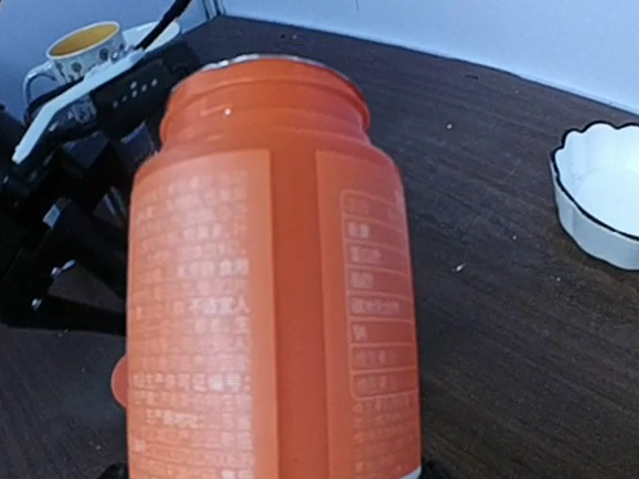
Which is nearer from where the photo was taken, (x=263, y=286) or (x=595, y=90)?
(x=263, y=286)

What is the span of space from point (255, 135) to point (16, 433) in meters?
0.33

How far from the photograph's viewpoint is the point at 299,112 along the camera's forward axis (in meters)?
0.08

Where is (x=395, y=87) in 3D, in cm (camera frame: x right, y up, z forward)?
(8.6, 16.5, 54.9)

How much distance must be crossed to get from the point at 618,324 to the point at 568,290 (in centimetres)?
4.4

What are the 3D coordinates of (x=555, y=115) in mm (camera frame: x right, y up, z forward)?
(241, 122, 478)

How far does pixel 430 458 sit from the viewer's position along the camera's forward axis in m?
0.27

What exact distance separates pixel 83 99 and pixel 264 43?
53.1 centimetres

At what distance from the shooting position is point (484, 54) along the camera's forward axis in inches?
22.97

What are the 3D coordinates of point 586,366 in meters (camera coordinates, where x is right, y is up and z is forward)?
(0.167, -0.080, 0.289)

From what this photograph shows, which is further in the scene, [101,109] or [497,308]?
[497,308]

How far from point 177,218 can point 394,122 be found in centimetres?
45.1

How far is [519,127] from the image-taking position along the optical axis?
47.0cm

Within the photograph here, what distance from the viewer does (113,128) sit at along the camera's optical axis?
0.21 metres

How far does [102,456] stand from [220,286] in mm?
277

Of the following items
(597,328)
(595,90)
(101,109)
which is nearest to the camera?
(101,109)

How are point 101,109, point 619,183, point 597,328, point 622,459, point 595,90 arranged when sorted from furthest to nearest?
1. point 595,90
2. point 619,183
3. point 597,328
4. point 622,459
5. point 101,109

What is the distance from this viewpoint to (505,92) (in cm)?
51.8

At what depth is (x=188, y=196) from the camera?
0.244 ft

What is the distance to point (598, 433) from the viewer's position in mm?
257

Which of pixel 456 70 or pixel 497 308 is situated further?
pixel 456 70

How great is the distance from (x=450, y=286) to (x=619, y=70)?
1.130 ft

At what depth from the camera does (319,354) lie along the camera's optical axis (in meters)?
0.07
